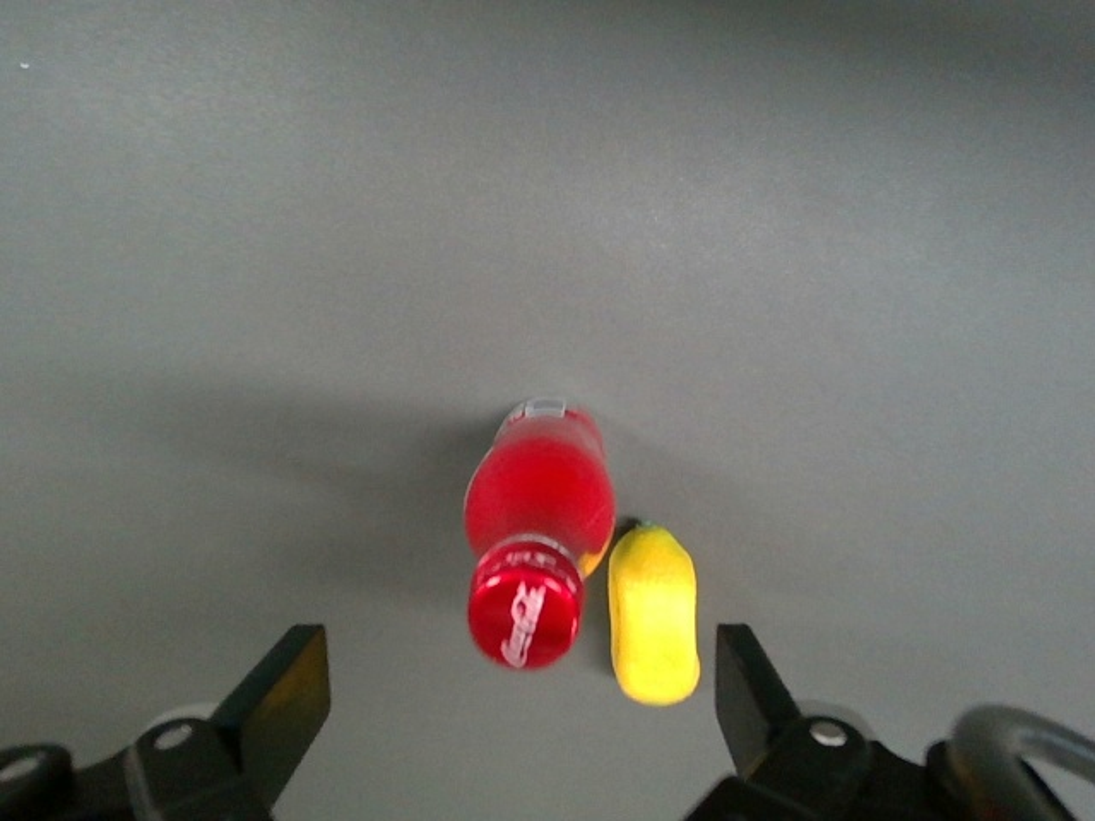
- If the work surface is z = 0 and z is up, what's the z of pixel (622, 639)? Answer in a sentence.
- Its height is 0.039 m.
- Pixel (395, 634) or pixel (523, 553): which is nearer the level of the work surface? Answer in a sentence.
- Pixel (395, 634) is lower.
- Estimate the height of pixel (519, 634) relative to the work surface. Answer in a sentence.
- It's 0.179 m up.
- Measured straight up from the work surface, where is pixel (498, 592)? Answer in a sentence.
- Its height is 0.179 m.
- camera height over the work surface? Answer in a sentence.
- It's 0.316 m up.
